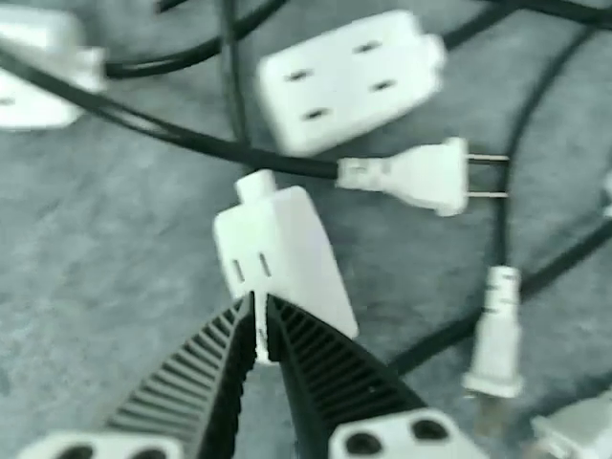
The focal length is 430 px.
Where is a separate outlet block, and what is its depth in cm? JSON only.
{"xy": [335, 86], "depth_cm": 12.6}
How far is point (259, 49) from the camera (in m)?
0.145
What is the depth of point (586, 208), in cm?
15.1
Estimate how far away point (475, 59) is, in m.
0.148
